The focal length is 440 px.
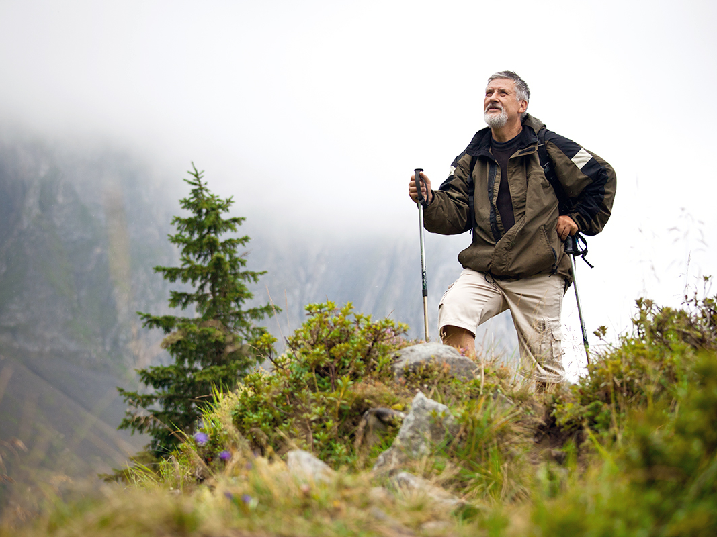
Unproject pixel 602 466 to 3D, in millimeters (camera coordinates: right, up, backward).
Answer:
(1078, -881, -1995)

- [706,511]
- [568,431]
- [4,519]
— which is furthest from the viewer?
[568,431]

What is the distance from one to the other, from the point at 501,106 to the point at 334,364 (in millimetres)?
3761

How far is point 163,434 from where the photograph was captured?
13.9m

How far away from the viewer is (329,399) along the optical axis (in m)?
3.01

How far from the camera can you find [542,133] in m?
5.20

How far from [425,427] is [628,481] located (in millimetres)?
1148

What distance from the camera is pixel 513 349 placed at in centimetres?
442

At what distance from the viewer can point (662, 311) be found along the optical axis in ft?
11.8

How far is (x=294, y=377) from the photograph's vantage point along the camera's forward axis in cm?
335

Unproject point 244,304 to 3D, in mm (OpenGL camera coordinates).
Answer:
(-4349, -1379, -16743)

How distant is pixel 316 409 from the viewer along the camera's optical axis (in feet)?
9.53

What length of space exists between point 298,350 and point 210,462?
1078 mm

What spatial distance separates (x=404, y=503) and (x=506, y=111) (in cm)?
468

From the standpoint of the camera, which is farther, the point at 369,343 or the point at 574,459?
the point at 369,343

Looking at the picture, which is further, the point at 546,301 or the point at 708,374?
the point at 546,301

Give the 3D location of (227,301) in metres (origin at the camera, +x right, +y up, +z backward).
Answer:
(-4.86, -1.21, -16.21)

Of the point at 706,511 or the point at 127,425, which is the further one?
the point at 127,425

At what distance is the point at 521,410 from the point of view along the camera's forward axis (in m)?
2.98

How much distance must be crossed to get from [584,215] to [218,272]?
535 inches

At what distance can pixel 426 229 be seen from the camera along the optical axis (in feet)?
17.3

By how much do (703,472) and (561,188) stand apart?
162 inches

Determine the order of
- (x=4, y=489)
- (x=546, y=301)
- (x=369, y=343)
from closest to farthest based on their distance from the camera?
1. (x=4, y=489)
2. (x=369, y=343)
3. (x=546, y=301)
